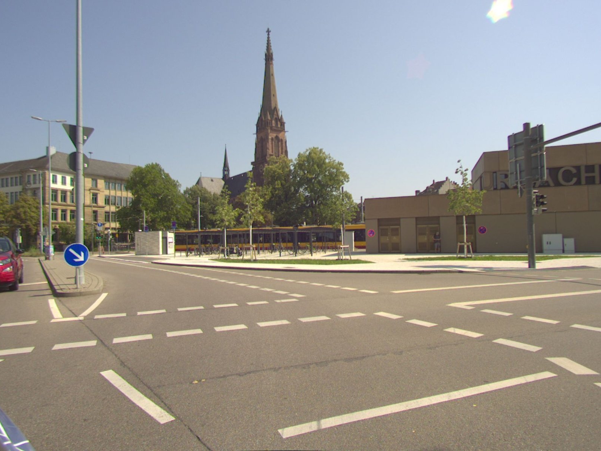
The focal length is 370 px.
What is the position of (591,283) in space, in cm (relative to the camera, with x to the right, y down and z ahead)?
(762, 148, 1011)

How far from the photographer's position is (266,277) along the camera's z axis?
13.4 metres

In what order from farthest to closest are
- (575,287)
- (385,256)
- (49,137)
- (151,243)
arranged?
(151,243), (49,137), (385,256), (575,287)

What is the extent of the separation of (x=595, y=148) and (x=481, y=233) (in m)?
9.15

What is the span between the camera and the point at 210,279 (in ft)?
41.7

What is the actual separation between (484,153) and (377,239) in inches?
404

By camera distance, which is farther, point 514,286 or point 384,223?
point 384,223

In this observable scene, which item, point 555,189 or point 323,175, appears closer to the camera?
point 555,189

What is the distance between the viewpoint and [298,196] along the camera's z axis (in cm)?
7737

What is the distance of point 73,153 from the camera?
1075cm

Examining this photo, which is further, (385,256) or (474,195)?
(385,256)

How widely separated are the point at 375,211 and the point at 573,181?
45.5ft

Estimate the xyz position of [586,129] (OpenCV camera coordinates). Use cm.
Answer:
(1077, -350, 1449)

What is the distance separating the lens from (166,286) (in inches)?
417

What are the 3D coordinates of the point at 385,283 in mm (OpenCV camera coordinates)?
(2406, 1612, 10734)

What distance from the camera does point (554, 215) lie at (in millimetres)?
27454

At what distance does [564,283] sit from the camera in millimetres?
10152

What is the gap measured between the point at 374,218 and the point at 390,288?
73.3ft

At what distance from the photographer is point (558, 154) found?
2737 centimetres

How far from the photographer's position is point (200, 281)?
40.1ft

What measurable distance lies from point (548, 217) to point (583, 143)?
5.48 meters

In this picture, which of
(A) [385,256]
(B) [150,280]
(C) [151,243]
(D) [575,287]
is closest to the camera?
(D) [575,287]

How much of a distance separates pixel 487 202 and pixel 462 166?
7544 mm
